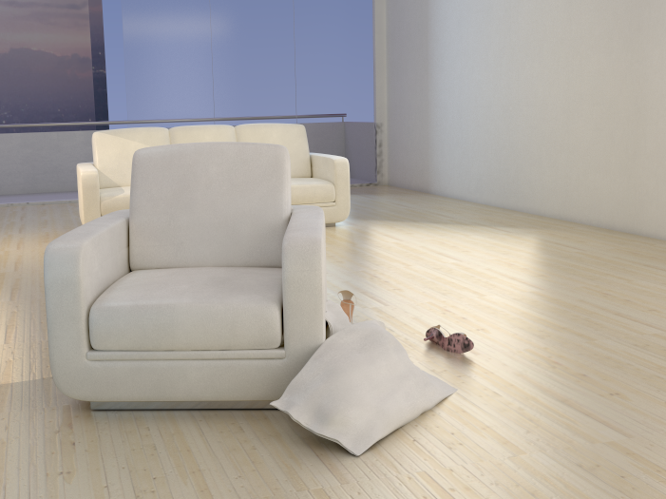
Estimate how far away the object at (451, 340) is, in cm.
343.1
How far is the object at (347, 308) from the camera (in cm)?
379.2
